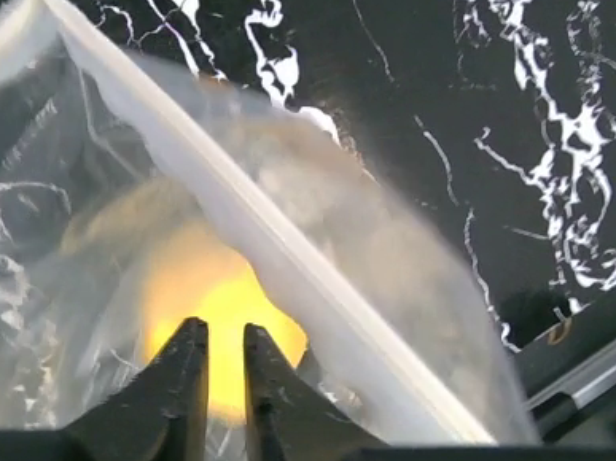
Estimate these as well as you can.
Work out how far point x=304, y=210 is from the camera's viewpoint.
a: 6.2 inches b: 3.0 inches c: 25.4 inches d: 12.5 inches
d
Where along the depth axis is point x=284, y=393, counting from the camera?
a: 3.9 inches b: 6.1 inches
a
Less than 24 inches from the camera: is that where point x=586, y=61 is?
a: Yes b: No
a
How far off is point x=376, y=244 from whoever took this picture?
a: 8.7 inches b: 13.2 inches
b
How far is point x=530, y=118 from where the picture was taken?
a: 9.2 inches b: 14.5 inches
b
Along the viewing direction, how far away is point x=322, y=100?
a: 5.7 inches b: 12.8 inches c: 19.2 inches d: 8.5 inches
b
